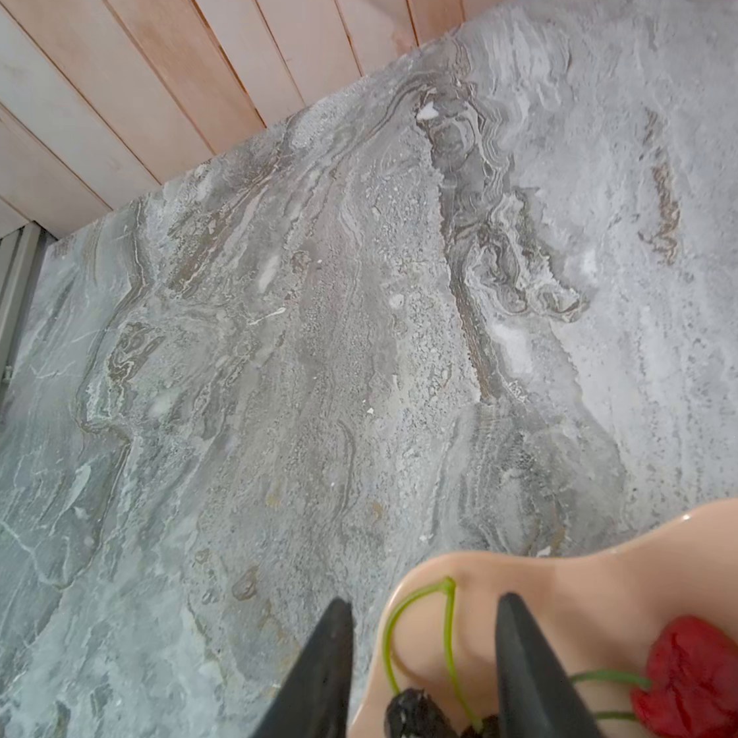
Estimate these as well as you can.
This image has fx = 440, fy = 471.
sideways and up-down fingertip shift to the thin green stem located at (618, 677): right by 6.2 centimetres, down by 5.1 centimetres
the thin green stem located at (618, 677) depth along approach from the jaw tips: 1.8 centimetres
